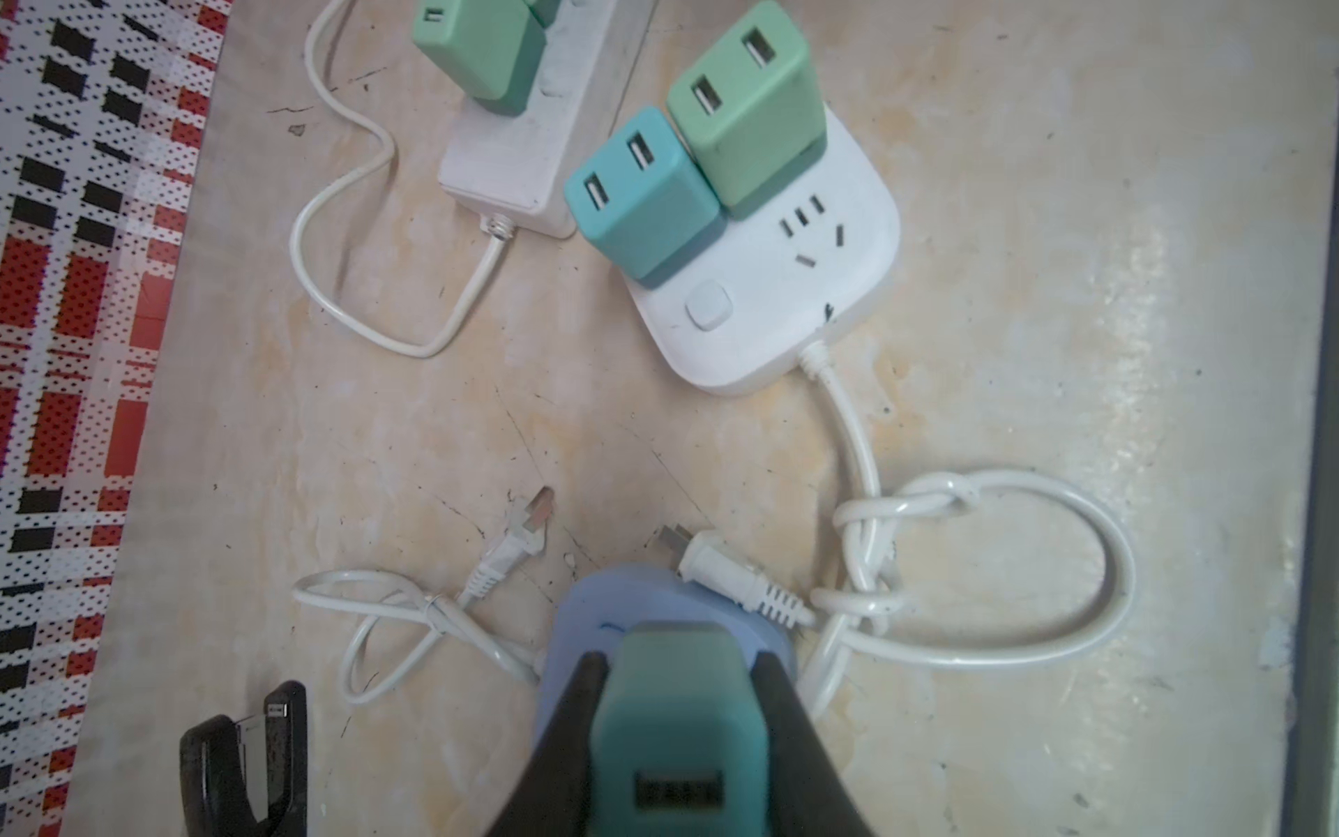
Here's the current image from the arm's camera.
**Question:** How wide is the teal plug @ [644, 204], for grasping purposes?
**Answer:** around 4 centimetres

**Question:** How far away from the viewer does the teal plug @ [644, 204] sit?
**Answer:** around 15 centimetres

